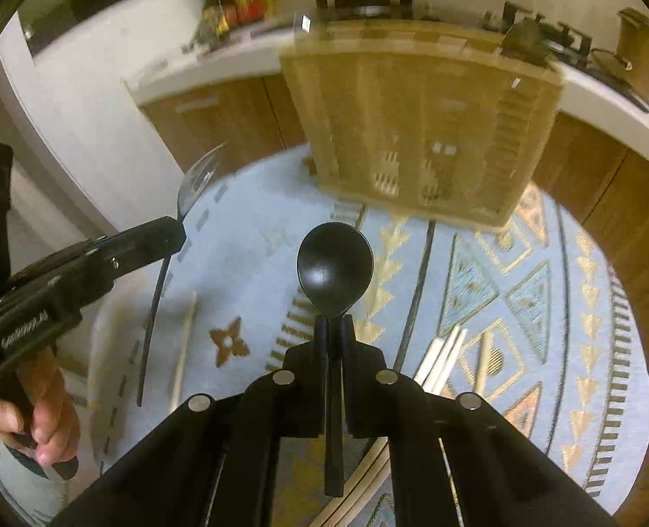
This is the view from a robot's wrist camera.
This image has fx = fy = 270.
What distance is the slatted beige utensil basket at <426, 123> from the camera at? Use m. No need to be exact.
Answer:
0.14 meters, roughly.
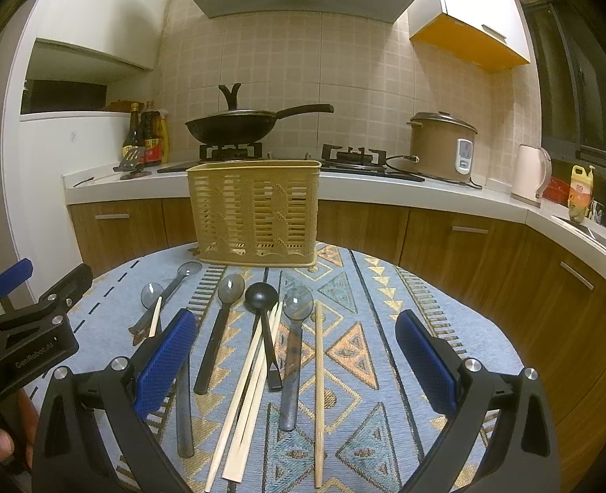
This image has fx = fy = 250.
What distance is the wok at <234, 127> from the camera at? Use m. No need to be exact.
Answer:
0.65 meters, roughly.
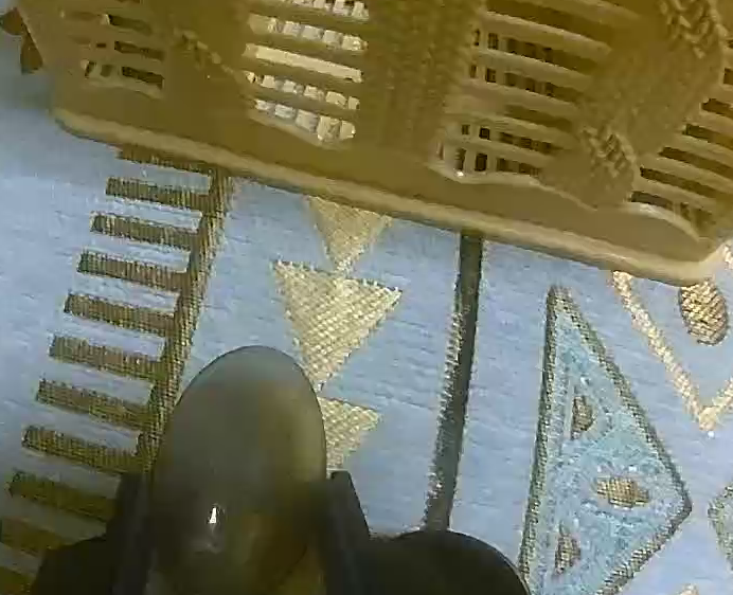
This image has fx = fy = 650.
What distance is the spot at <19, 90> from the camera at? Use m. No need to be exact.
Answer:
0.16 meters, roughly.
